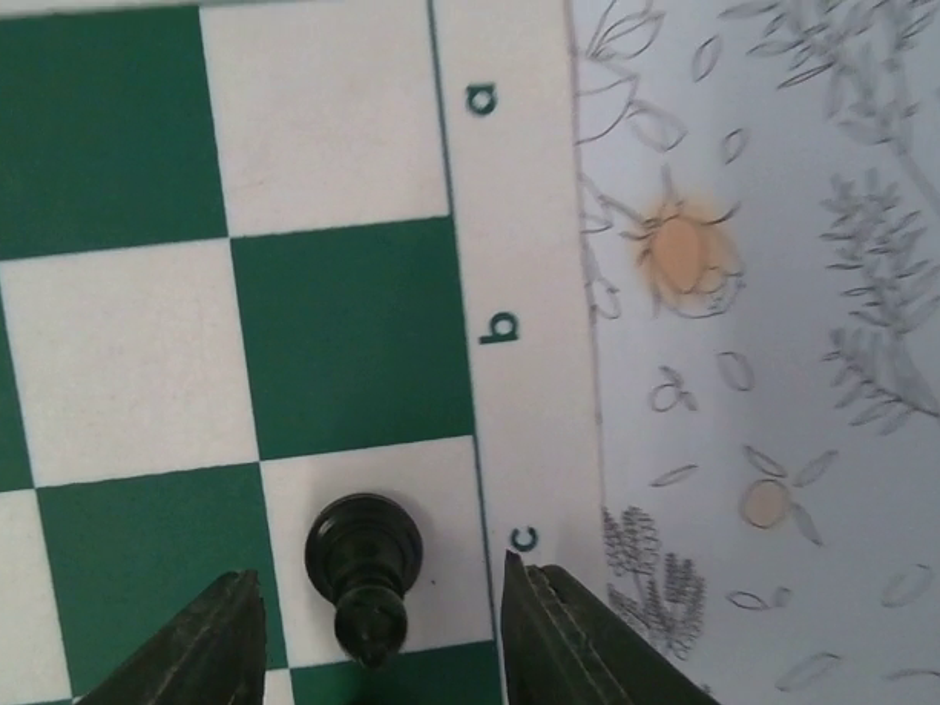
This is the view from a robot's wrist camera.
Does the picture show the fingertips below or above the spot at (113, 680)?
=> above
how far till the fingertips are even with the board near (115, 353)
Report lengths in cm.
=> 2.6
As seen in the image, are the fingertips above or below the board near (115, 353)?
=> below
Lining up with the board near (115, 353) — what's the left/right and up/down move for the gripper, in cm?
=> left 4.7, up 2.9
